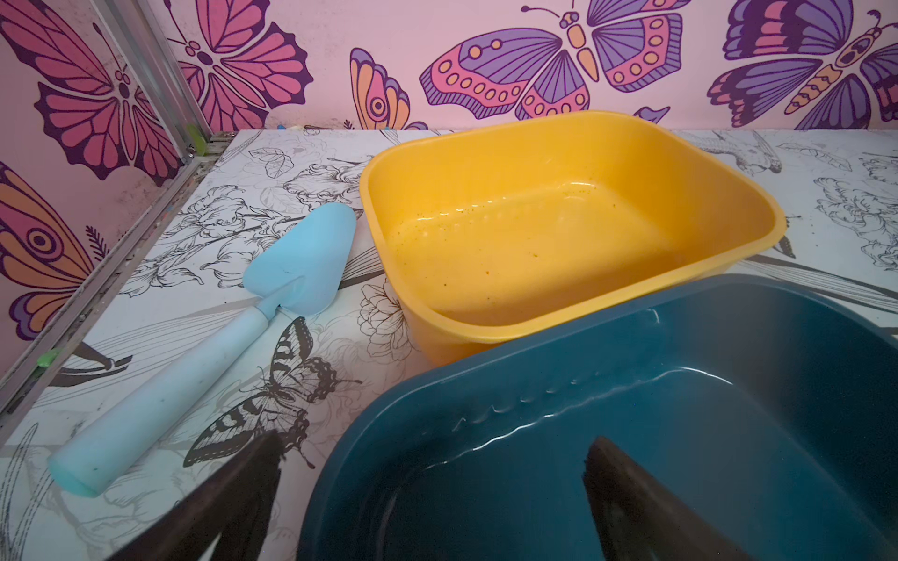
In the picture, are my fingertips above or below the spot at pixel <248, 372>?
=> below
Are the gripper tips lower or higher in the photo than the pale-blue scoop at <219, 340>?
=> lower
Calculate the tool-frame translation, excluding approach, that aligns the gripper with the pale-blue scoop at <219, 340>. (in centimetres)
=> 12.5 cm to the left / 2.6 cm down
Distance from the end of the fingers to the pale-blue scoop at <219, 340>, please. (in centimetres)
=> 15.3 cm
